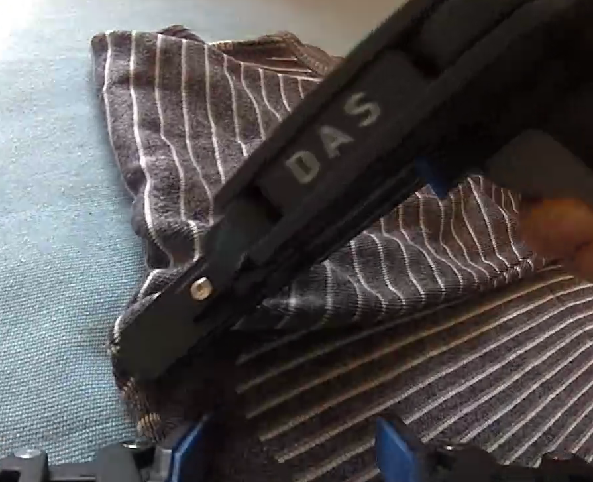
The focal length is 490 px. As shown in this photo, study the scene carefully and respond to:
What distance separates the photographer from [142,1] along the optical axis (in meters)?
0.38

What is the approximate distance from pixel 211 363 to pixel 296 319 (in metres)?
0.04

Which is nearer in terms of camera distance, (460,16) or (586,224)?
(460,16)

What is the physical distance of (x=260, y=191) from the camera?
0.358ft

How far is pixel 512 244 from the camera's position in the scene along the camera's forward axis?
0.30 m

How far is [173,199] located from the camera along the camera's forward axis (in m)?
0.20

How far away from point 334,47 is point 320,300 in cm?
32.0

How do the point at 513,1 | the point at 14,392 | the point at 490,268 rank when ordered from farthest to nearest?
the point at 490,268 > the point at 14,392 > the point at 513,1

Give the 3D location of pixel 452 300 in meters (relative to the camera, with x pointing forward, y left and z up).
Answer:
(0.246, -0.080, -0.029)

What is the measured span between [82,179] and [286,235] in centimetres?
14.9

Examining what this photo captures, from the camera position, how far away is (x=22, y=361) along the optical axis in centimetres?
15.0

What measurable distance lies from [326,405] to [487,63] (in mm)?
136

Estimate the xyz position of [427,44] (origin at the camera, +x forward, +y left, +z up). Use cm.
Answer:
(9.0, -2.5, 3.9)

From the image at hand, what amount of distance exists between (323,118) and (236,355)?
0.10 m

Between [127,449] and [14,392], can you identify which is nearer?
[127,449]

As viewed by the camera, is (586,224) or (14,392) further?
(14,392)

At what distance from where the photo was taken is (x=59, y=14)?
12.66 inches

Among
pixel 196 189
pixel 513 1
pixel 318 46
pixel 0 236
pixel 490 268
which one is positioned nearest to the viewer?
pixel 513 1

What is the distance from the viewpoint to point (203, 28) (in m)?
0.37

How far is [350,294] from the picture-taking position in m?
0.20

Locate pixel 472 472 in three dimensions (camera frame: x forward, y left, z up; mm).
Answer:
(84, -35, -44)

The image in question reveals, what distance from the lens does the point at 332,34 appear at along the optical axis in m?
0.46

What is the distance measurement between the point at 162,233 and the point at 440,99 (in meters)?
0.12
